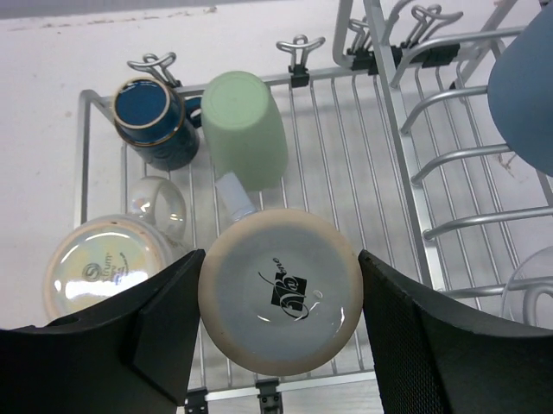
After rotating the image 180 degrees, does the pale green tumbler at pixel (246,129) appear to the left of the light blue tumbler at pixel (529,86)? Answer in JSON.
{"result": "no"}
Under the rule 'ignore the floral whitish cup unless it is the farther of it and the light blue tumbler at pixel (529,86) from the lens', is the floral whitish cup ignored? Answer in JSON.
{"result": "no"}
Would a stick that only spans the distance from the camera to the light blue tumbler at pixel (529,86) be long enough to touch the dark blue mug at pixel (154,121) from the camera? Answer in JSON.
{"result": "no"}
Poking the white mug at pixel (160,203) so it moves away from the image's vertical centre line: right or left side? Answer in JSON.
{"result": "right"}
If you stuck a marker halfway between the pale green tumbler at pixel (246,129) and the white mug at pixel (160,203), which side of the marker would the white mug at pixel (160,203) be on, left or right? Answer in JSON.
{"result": "left"}
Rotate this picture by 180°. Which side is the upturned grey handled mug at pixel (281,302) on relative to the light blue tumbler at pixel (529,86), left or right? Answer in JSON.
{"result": "right"}
